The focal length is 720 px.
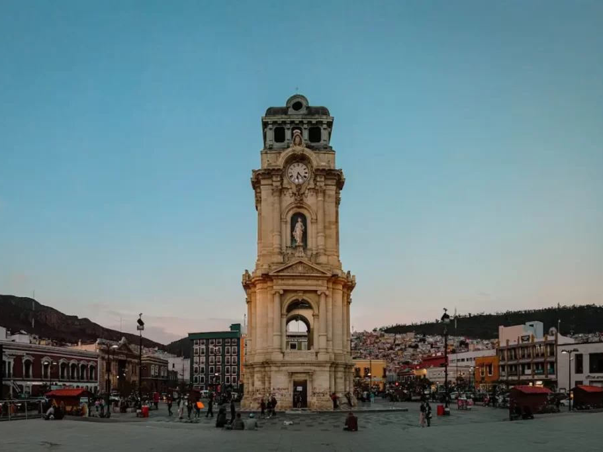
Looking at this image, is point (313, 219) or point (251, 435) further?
point (313, 219)

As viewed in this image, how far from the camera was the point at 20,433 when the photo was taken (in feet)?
106

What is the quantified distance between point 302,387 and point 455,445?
38.7 metres

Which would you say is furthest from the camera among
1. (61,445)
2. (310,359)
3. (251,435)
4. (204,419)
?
(310,359)

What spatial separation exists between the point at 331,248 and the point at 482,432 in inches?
1357

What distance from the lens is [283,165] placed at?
219 feet

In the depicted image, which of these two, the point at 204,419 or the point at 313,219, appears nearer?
the point at 204,419

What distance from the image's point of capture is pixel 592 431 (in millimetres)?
31936

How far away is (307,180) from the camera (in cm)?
6731

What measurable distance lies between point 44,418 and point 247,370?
23585mm

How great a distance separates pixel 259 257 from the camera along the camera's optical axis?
2620 inches

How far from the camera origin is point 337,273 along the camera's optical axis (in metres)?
65.3

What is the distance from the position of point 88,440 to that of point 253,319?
37.9 metres

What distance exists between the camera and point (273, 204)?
2638 inches

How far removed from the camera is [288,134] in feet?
231

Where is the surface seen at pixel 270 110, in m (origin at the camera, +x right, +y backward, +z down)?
(-3.10, -71.74, -11.49)

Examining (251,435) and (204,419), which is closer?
(251,435)

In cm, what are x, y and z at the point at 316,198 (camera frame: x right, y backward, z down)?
(136, -6713, -260)

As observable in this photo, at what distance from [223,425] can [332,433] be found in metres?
6.73

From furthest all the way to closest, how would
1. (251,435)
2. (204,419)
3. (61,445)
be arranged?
(204,419)
(251,435)
(61,445)

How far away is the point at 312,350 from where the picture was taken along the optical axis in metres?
62.9

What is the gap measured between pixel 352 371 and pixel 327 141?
22.4m

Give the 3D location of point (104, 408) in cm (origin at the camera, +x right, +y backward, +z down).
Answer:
(-1758, -6427, 1634)
